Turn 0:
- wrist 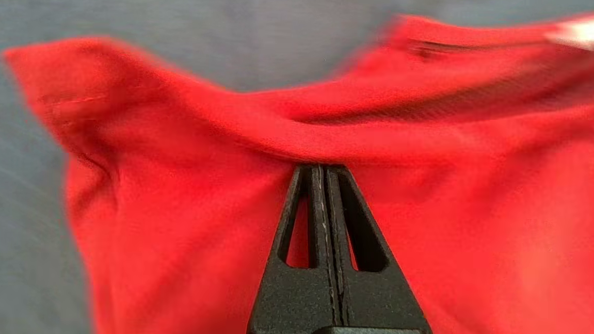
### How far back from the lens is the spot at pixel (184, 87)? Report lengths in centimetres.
12 cm

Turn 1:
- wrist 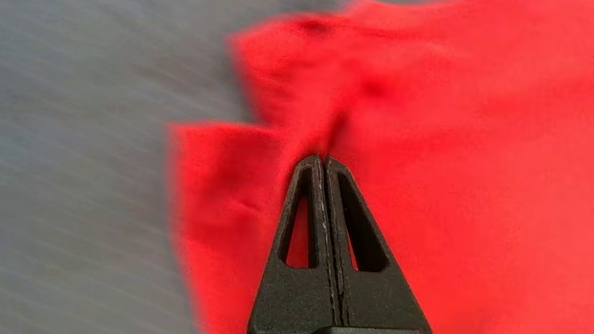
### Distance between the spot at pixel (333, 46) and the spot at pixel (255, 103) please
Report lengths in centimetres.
4 cm

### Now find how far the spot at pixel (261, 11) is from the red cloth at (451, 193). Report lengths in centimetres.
12 cm

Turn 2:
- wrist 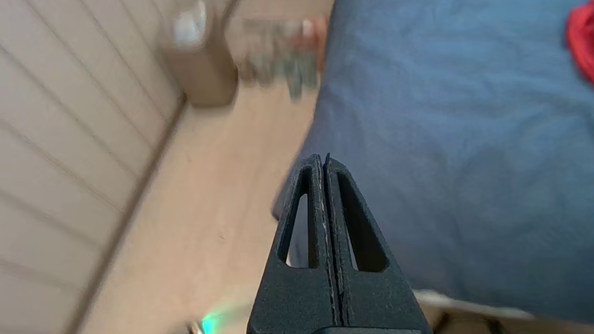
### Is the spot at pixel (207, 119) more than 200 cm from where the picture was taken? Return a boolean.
false

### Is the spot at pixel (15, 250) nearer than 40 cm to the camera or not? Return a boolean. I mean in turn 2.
false

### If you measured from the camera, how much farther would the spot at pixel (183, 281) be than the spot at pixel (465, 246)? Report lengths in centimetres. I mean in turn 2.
63 cm

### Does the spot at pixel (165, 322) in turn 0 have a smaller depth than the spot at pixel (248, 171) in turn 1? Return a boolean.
true

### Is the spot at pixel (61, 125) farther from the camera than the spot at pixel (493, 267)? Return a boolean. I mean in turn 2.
true

